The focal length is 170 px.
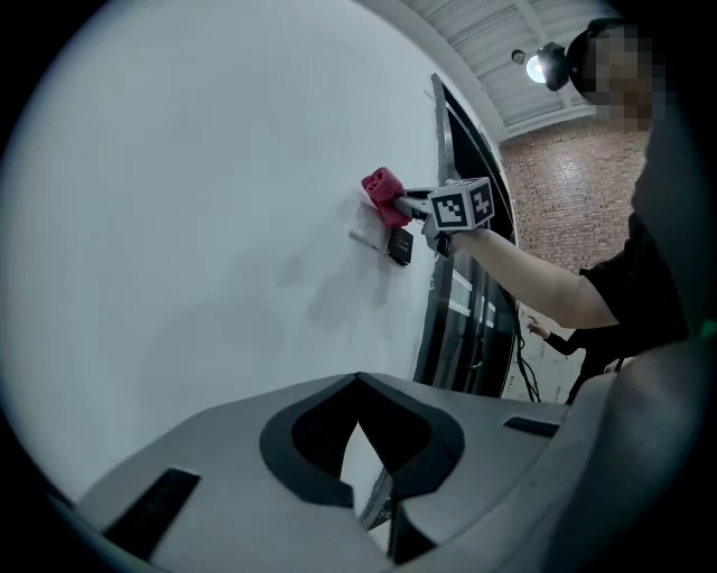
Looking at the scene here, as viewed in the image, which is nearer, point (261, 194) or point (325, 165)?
point (261, 194)

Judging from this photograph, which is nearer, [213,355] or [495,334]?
[213,355]

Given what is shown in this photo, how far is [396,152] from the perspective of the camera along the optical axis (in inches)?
17.36

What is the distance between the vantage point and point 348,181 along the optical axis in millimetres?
343

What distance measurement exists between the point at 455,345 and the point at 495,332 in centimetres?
117.7

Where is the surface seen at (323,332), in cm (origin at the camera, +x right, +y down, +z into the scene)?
(-6.6, 9.7, 30.5)

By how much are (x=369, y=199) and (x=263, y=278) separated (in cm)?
28.3

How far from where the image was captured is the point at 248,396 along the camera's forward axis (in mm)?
221

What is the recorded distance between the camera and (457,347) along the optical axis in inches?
40.65

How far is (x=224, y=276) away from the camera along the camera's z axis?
21.6cm

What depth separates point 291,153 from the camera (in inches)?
10.59

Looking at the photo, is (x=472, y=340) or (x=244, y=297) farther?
(x=472, y=340)

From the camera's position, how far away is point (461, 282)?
3.462 feet

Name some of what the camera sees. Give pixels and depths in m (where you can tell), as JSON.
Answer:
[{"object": "pale wall switch", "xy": [366, 236], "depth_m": 0.355}, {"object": "brick wall", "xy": [560, 191]}]

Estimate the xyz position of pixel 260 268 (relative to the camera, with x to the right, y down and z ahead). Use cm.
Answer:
(-15.6, -2.1, 24.7)

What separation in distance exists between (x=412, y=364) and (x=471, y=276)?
106.6cm

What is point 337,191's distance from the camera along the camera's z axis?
0.327 metres

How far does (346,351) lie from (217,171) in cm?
40.6
